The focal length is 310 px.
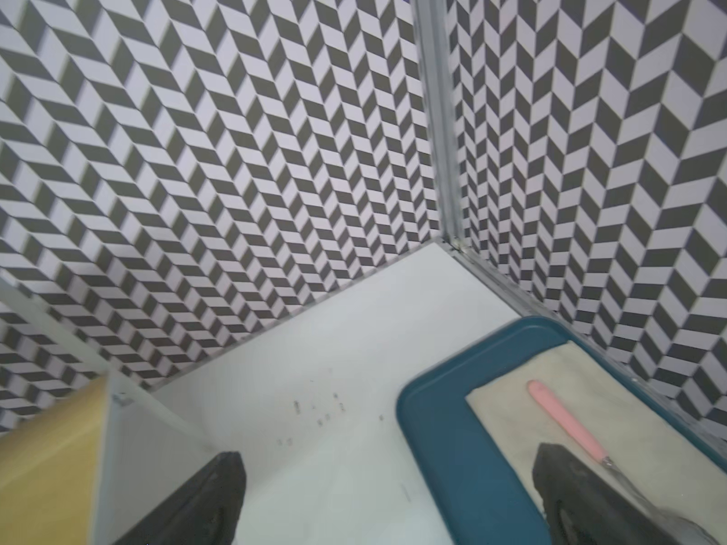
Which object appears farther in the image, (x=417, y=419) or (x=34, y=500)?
(x=417, y=419)

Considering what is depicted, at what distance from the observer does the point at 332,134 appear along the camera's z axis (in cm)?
42.2

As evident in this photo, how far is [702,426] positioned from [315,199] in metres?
0.49

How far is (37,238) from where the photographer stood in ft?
1.15

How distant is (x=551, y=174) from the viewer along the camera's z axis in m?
0.35

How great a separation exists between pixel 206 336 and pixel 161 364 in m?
0.08

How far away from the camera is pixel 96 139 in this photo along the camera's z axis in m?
0.33

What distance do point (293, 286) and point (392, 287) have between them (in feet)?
0.55

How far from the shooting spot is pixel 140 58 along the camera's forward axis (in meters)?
0.31

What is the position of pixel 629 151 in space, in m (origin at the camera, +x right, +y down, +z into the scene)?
(0.233, -0.098, 0.269)

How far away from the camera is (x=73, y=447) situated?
209 millimetres

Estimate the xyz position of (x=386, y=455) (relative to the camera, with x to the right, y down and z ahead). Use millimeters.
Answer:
(25, 186, 325)

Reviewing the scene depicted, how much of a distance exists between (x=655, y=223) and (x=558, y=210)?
3.89 inches

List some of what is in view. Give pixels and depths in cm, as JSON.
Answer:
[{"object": "pink-handled spoon", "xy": [566, 425], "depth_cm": 27.8}, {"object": "pale cloth", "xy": [618, 425], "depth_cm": 27.1}, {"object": "blue tray", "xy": [430, 425], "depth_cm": 32.6}]

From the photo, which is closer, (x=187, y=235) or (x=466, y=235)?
(x=187, y=235)

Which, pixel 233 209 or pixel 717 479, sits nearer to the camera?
pixel 717 479

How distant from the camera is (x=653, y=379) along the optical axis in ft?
1.07

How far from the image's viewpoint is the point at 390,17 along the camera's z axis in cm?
38.5
